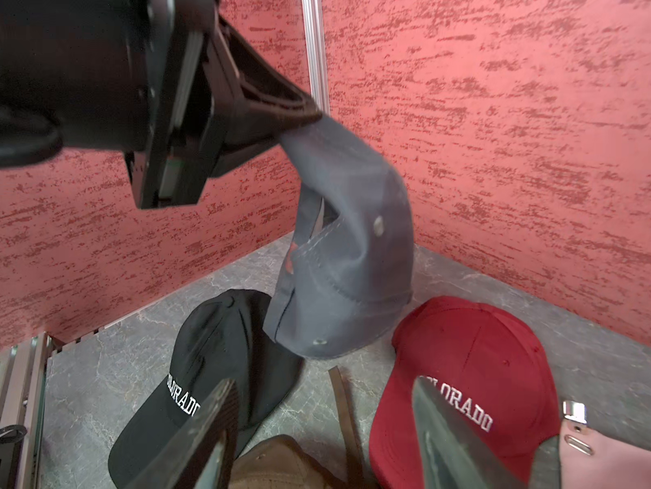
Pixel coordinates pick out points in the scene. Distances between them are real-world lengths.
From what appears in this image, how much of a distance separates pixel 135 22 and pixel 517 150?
0.510m

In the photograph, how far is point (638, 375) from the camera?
372 millimetres

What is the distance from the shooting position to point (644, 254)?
36.9 cm

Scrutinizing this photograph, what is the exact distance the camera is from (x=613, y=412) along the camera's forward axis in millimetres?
341

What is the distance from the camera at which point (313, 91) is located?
0.718m

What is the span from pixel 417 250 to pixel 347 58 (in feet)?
1.456

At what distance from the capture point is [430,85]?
0.504 meters

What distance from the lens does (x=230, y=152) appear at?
5.00 inches

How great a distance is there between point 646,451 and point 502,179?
35.3cm

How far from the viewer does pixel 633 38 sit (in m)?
0.303

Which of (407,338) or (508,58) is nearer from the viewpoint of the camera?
(407,338)

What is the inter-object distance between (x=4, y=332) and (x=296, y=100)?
71.5cm

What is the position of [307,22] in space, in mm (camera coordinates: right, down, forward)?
(-43, -491, 641)

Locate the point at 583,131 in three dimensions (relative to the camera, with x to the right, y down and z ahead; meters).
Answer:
(0.347, -0.142, 0.366)

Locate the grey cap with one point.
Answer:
(344, 272)

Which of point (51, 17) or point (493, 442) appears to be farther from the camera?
point (493, 442)

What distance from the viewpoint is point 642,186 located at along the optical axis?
0.345 metres

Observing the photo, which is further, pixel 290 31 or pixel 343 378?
pixel 290 31
